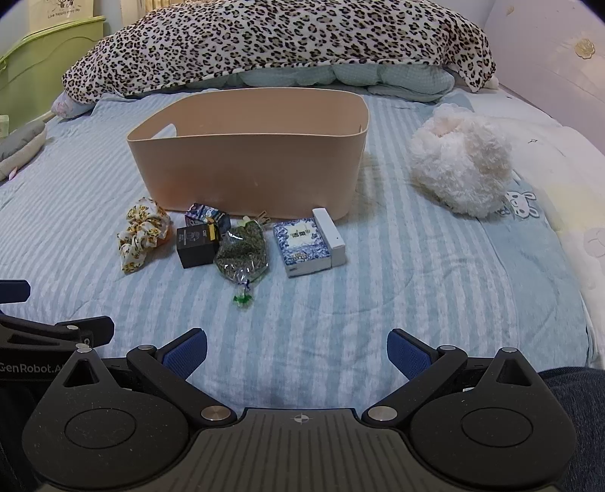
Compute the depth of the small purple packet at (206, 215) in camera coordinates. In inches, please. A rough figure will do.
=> The small purple packet at (206, 215) sits about 12 in away.
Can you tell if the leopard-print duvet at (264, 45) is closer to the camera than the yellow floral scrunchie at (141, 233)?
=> no
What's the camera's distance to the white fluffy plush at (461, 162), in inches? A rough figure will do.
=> It's about 12 in away.
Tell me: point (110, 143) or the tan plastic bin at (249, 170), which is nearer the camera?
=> The tan plastic bin at (249, 170) is closer.
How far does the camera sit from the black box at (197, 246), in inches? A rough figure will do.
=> Estimated at 11 in.
